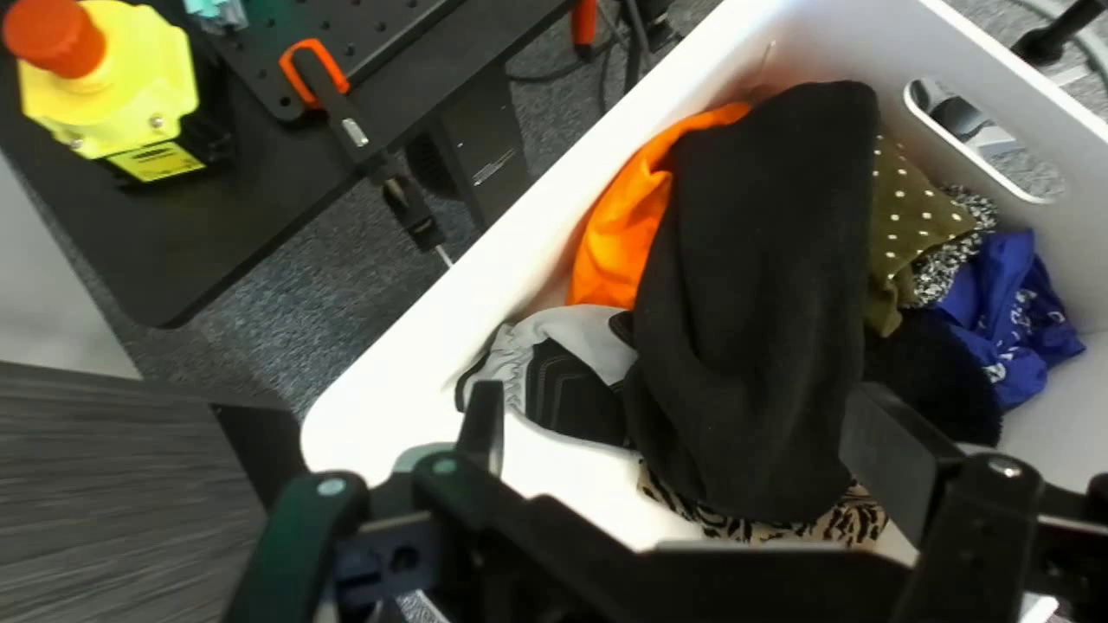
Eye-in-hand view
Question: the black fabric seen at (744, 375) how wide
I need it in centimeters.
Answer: It's about 12.2 cm across.

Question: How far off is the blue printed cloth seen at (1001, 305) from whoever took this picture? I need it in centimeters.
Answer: The blue printed cloth seen at (1001, 305) sits about 37.9 cm away.

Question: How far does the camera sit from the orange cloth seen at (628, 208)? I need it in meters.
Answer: I'd say 0.392 m.

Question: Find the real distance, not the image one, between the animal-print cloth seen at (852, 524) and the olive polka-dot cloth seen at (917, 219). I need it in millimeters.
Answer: Close to 190 mm.

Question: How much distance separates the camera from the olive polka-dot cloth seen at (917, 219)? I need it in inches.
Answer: That's 13.7 in.

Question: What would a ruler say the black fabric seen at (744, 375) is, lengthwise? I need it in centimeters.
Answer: Probably 24.7 cm.

